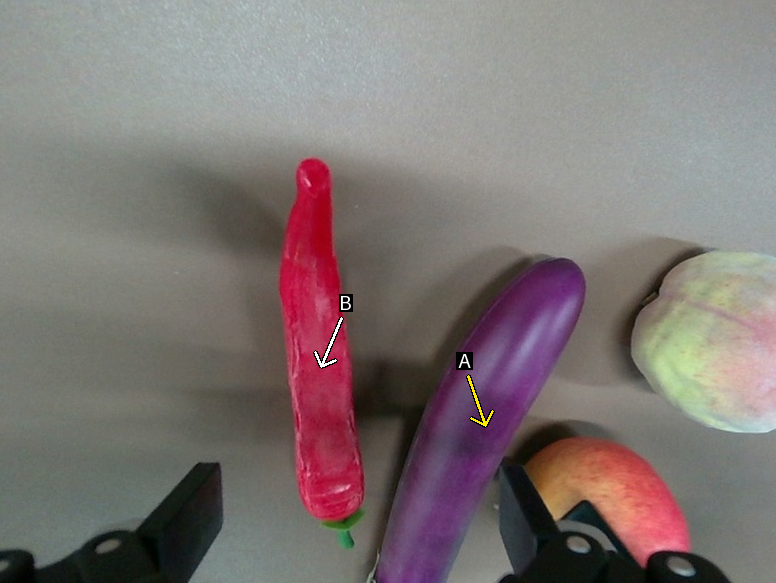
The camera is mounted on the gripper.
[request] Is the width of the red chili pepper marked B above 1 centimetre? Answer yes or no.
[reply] yes
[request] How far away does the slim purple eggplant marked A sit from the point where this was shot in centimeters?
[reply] approximately 18.9 centimetres
